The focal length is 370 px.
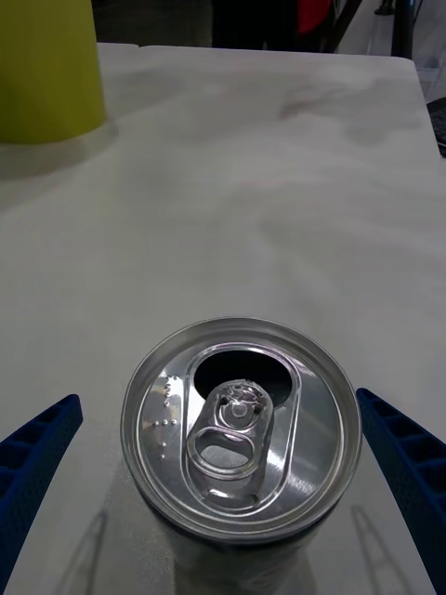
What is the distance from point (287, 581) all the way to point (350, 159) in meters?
0.395

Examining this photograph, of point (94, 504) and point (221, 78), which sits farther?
point (221, 78)

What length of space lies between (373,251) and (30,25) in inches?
15.92

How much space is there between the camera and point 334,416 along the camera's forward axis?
81mm

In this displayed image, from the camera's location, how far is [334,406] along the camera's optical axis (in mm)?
83

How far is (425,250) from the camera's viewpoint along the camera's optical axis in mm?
286

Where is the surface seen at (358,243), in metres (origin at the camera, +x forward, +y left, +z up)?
(0.294, -0.110, 0.045)

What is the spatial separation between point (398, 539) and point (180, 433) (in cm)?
12.7

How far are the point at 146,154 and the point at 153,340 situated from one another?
28.0 centimetres

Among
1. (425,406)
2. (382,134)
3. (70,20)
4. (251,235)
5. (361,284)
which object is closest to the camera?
(425,406)

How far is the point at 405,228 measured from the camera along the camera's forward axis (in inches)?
12.15

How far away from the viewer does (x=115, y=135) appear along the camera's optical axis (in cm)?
46.8

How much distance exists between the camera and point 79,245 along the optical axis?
29.8 cm

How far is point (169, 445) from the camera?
0.077m

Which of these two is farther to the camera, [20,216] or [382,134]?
[382,134]

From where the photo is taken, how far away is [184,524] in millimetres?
67

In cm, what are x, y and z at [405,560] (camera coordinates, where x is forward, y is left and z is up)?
(14.3, -7.3, -10.3)

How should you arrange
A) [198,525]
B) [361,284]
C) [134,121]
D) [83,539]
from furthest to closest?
[134,121]
[361,284]
[83,539]
[198,525]

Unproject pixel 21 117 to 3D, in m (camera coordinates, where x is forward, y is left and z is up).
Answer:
(0.425, 0.235, 0.214)

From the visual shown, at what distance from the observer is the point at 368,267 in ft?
0.892

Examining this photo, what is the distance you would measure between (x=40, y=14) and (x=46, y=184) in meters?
0.171

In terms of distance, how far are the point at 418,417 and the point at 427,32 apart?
264.6 centimetres
